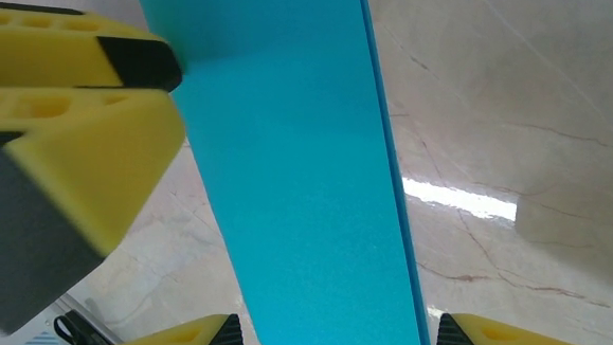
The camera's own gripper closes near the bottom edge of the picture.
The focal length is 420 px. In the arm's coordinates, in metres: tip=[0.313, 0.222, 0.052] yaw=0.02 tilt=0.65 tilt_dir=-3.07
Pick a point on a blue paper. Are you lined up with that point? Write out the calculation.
Blue paper: pixel (256, 2)
Spot straight below the gripper: (424, 243)
Offset right in the image ~ -0.055 m
Offset up in the image ~ 0.064 m
Image right, in the arm's axes = (cos(yaw), sin(yaw)) = (cos(0.02), sin(0.02)) = (1.000, 0.020)
Image up, in the arm's axes = (-sin(yaw), cos(yaw)) = (-0.020, 1.000)
Move = offset right * image right + offset up * image up = -0.055 * (1.000, 0.020) + 0.064 * (-0.020, 1.000) = (-0.056, 0.063) m
Goal = tip + move = (0.313, 0.222) + (-0.056, 0.063) = (0.257, 0.285) m
Length of the move = sqrt((-0.056)**2 + 0.063**2) = 0.084 m
Lined up (within 0.02 m)? 0.084 >= 0.02, so no
